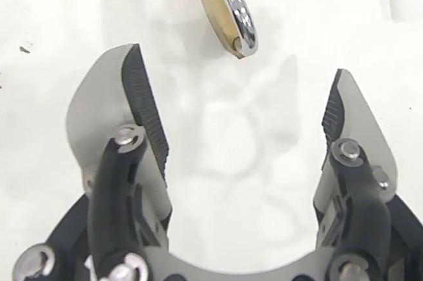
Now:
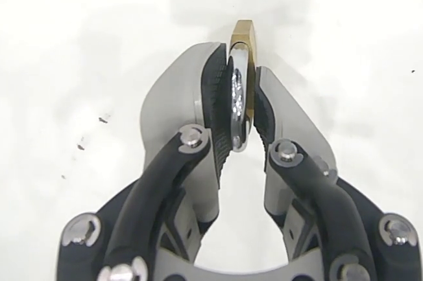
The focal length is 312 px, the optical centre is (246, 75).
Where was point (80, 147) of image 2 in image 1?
out of view
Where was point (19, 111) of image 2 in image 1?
out of view
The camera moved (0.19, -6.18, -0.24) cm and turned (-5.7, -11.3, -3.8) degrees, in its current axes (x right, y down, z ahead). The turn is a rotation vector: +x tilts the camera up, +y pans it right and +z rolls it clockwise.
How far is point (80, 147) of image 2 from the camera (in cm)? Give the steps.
Same point in image 1: out of view, so can't triangulate
Depth by eye ≈ 18.2 cm
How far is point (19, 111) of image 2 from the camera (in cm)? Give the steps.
Same point in image 1: out of view, so can't triangulate
Depth by eye ≈ 17.4 cm
